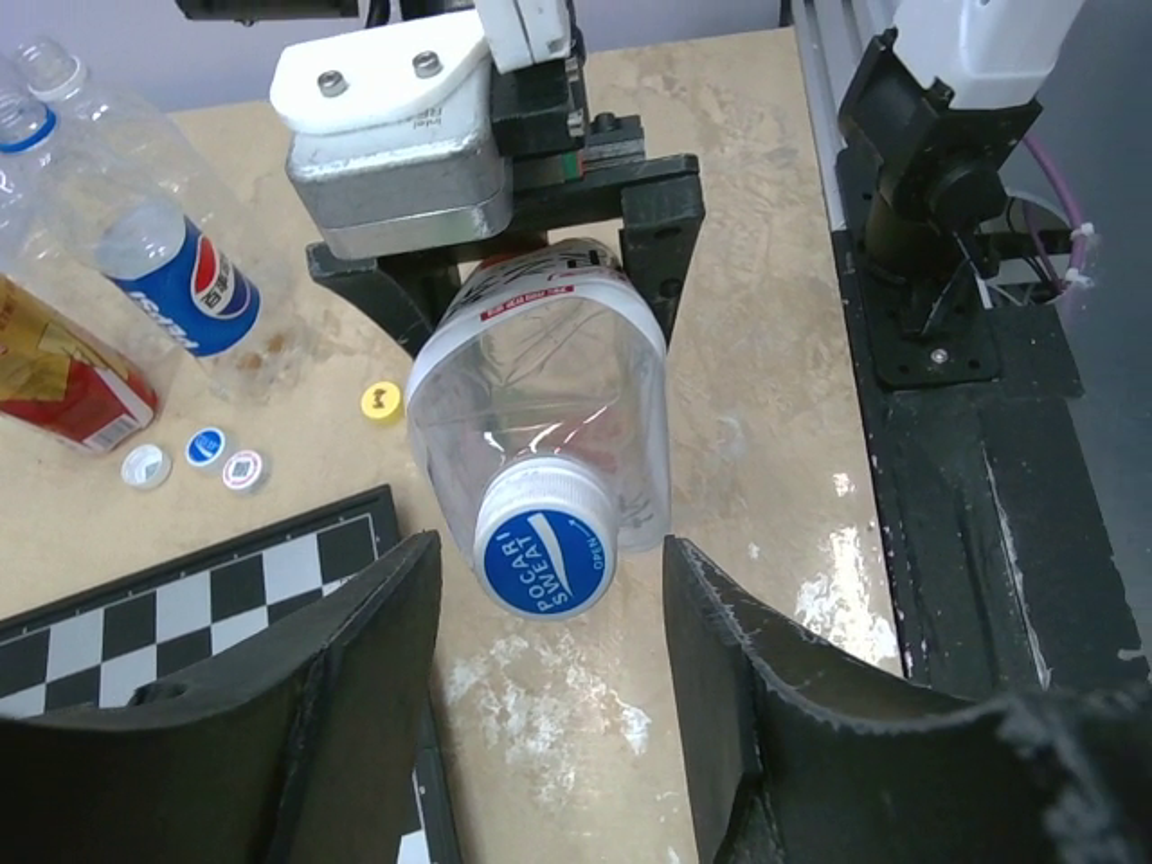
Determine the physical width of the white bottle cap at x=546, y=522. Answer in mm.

29 mm

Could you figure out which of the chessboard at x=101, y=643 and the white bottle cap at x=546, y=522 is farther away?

the chessboard

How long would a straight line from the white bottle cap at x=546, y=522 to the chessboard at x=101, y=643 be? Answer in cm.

41.7 cm

